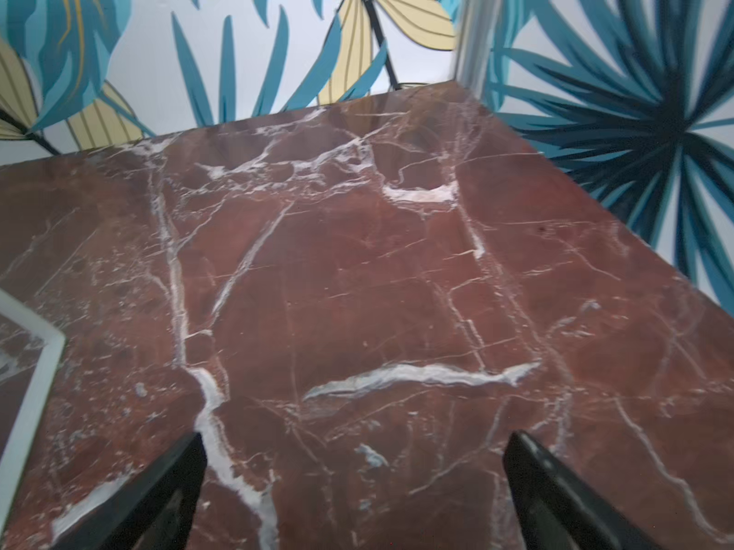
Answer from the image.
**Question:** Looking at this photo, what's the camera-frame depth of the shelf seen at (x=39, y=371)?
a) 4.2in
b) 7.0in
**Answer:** b) 7.0in

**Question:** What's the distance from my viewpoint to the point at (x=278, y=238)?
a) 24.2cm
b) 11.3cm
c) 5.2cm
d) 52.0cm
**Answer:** a) 24.2cm

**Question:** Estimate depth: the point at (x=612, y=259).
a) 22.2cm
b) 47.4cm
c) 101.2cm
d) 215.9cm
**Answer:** a) 22.2cm

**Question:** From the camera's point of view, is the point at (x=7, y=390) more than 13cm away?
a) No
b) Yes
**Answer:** b) Yes

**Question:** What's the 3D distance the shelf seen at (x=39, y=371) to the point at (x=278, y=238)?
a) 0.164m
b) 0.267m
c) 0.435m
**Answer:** a) 0.164m

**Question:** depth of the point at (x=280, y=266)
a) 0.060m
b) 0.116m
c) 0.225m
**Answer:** c) 0.225m

